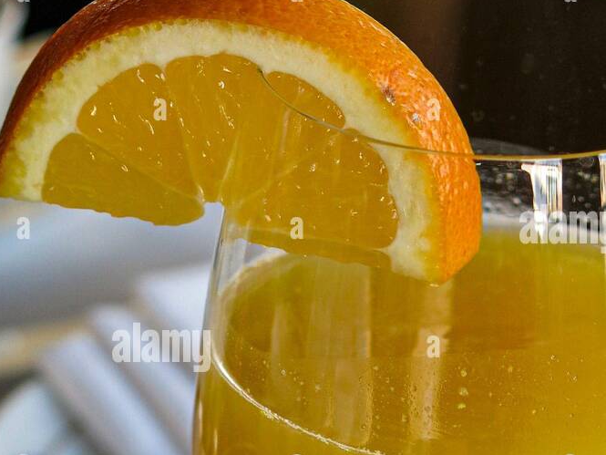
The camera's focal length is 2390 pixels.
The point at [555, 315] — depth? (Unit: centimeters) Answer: 42.0cm or so.
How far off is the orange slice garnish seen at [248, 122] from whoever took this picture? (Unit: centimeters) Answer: I'd estimate 43.0cm.
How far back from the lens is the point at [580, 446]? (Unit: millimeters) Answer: Maybe 421mm.
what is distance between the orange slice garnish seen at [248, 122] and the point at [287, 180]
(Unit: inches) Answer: Best guess: 0.5in.
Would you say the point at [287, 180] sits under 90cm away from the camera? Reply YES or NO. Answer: YES
